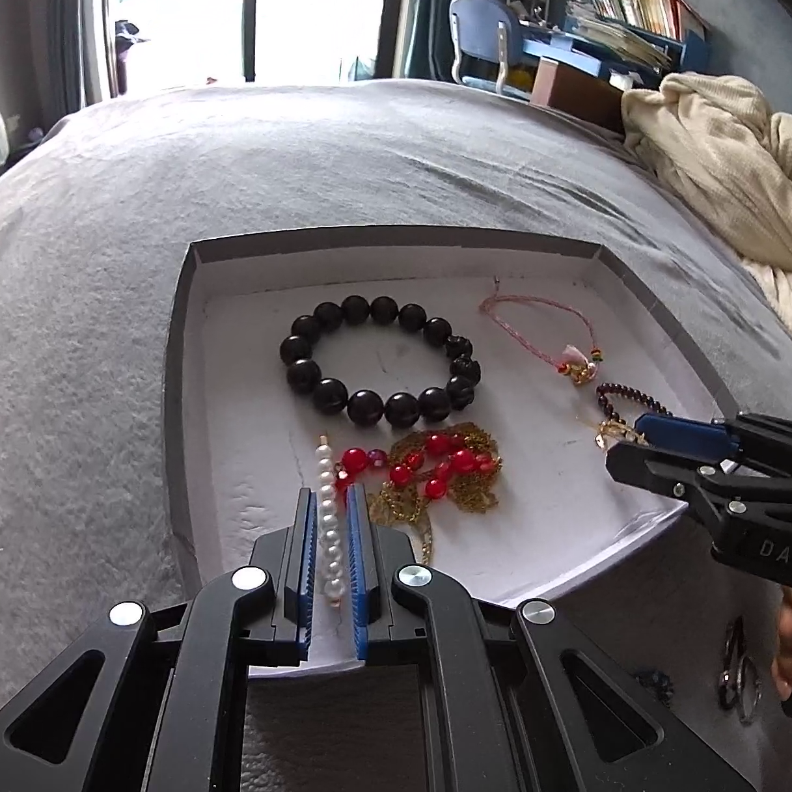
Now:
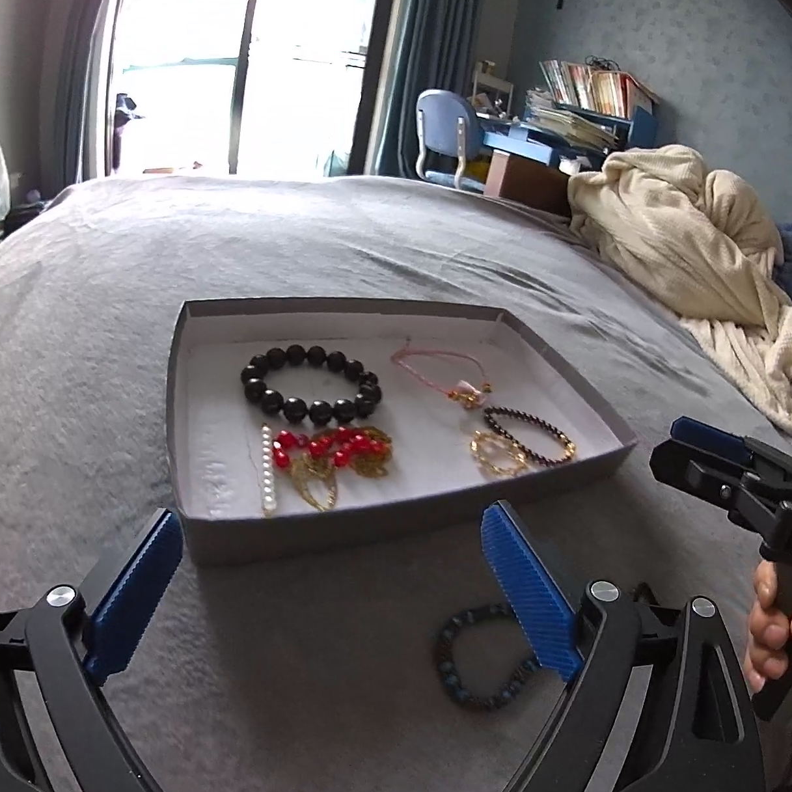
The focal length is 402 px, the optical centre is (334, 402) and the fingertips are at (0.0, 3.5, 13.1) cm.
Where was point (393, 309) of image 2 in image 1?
[476, 240]
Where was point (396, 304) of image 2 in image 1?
[478, 234]
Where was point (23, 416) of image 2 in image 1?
out of view
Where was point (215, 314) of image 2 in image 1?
[237, 256]
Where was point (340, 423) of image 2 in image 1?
[429, 424]
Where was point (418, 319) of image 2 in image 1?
[507, 254]
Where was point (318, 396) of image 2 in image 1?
[394, 379]
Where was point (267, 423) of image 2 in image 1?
[324, 433]
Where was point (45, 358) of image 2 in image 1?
[16, 340]
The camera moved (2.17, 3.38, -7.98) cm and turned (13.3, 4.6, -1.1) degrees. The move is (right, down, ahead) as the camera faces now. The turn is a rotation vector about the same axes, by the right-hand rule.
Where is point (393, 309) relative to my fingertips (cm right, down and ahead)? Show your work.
Same point in image 1: (476, 240)
Lens distortion: too large to triangulate
Depth ≈ 32.4 cm
Right of the camera ≈ 4.9 cm
Down from the camera ≈ -7.7 cm
Offset = (right, down, depth) - fingertips = (4.9, -7.7, 32.4) - (0.0, 3.5, 13.1) = (4.9, -11.2, 19.3) cm
Between the fingers? no
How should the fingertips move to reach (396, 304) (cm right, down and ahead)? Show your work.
Same point in image 1: (478, 234)
Lens distortion: too large to triangulate
Depth ≈ 32.4 cm
Right of the camera ≈ 5.1 cm
Down from the camera ≈ -8.1 cm
Offset = (right, down, depth) - fingertips = (5.1, -8.1, 32.4) - (0.0, 3.5, 13.1) = (5.1, -11.6, 19.3) cm
Between the fingers? no
